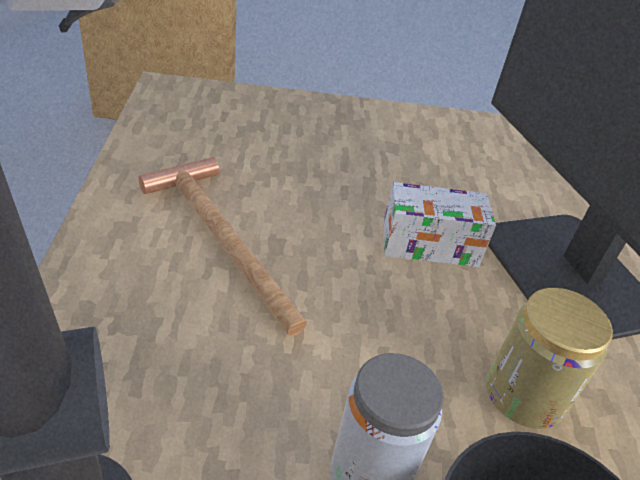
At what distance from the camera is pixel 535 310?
0.577 metres

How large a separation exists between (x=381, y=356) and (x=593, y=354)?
205 mm

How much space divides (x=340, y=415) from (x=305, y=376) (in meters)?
0.057

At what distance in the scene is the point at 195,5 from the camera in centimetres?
186.0

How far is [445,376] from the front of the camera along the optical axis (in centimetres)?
66.8

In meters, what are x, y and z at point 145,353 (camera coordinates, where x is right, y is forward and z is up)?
(-0.185, 0.645, -0.120)

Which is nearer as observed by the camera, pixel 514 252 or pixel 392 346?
pixel 392 346

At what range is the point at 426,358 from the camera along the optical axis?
68.3cm

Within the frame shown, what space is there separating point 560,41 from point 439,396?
0.524 metres

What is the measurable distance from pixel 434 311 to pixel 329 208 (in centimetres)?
22.1

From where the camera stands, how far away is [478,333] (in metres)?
0.721

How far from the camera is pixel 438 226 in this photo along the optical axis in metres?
0.765

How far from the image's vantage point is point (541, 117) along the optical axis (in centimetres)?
82.5

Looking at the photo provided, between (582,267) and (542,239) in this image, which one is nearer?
(582,267)

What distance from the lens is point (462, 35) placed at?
10.090 feet

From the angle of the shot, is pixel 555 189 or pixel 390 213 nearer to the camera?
pixel 390 213

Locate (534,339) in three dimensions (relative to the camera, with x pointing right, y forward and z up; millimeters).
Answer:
(201, 570, -93)
